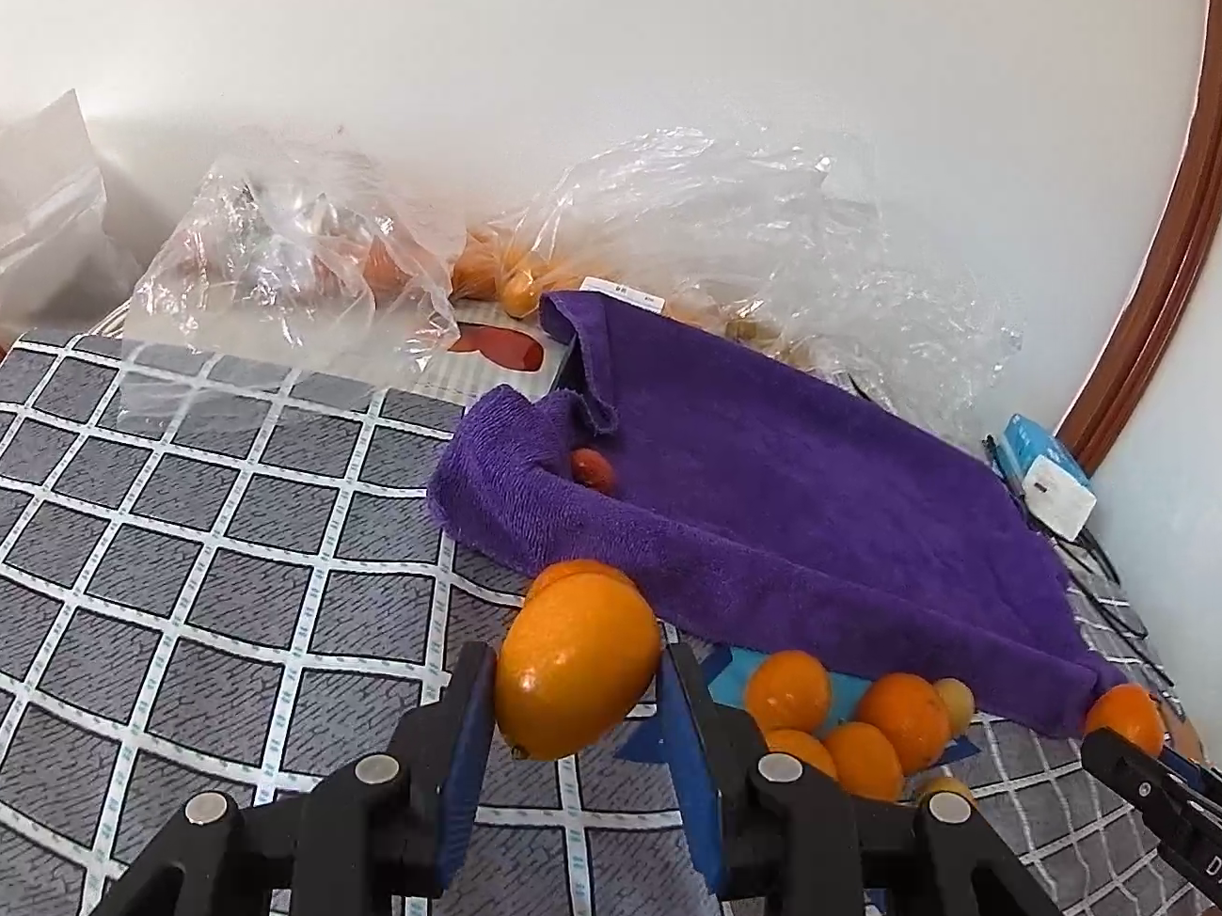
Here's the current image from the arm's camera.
1. Across, is the orange @ [578, 670] bigger than 40 mm?
nope
2. Need depth of the orange @ [578, 670] from the camera. Give it in millimetres. Answer in a sentence.
It's 105 mm away.
3. Estimate the physical length of the orange @ [578, 670] from the picture. Give it in millimetres. Tell me briefly.
Around 43 mm long.
